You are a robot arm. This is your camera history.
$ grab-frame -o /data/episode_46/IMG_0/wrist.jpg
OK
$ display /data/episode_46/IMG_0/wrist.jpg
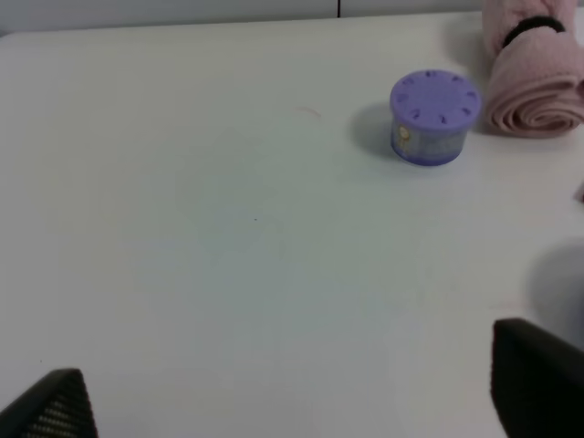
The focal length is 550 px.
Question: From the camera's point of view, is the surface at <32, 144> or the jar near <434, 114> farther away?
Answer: the surface at <32, 144>

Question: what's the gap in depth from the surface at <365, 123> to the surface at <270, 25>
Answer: approximately 11.0cm

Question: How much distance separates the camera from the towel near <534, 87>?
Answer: approximately 45.5cm

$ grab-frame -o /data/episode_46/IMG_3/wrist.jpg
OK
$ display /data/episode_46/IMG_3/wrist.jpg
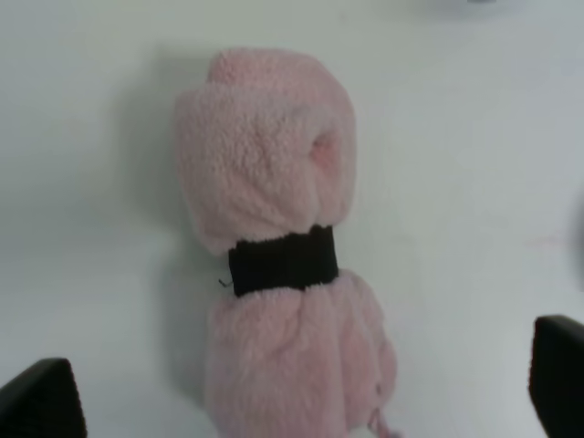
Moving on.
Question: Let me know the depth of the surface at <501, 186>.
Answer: approximately 31.6cm

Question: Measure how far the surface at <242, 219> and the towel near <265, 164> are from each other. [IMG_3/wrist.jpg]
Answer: approximately 2.7cm

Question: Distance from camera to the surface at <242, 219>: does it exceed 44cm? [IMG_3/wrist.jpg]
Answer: no

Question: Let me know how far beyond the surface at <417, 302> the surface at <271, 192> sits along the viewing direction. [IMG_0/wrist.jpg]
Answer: approximately 7.0cm

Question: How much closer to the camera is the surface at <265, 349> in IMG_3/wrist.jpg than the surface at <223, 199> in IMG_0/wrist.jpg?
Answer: 24.2cm

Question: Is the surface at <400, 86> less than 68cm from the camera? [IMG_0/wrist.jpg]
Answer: yes

